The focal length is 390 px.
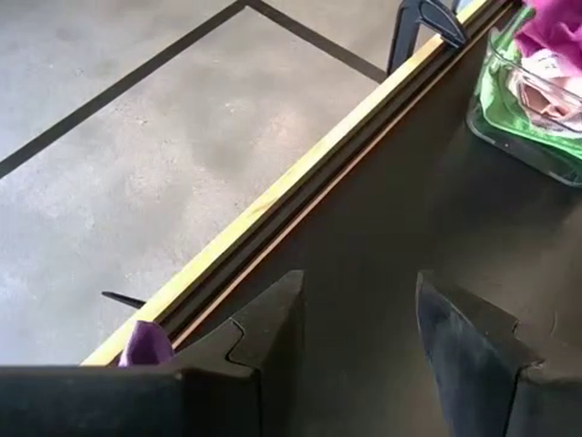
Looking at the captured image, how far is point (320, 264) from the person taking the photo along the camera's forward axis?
362mm

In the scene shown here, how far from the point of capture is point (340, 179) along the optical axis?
1.313 feet

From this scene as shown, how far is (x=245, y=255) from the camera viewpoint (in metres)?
0.36

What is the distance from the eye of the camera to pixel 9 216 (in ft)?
4.89

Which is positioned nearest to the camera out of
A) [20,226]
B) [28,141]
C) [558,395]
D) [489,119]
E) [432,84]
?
[558,395]

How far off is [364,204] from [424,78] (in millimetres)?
180

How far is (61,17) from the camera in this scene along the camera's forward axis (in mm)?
1992

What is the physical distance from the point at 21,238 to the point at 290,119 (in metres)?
1.04

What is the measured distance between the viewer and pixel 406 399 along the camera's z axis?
30.2 centimetres

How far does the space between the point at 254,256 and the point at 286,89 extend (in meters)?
1.41

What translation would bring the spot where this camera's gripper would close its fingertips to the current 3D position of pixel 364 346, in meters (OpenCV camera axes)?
(0.041, 0.087, 0.216)

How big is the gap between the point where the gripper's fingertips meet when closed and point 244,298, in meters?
0.26

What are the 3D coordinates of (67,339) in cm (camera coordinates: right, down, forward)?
(-67.8, 36.9, 126.0)

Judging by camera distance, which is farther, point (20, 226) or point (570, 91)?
point (20, 226)

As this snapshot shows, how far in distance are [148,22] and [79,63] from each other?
371mm

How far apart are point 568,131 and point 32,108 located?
1949mm

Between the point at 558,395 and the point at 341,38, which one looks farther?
the point at 341,38

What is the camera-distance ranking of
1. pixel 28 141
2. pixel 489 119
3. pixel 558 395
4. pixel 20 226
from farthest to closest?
pixel 28 141
pixel 20 226
pixel 489 119
pixel 558 395

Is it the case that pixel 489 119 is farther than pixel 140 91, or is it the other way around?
pixel 140 91

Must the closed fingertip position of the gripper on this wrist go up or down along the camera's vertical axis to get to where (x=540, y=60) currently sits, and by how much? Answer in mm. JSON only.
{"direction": "up", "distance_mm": 170}

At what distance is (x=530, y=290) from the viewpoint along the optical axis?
32.8 centimetres

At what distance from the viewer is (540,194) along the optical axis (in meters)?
0.37

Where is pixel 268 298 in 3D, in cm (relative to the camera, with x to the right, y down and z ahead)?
(-0.5, 1.7, 8.6)

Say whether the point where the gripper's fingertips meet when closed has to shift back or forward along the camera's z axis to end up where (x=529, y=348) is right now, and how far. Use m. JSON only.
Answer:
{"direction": "back", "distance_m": 0.048}

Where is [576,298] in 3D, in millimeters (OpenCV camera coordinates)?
(252, 70, 319)

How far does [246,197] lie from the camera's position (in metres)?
1.43

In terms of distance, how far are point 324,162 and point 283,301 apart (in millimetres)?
328
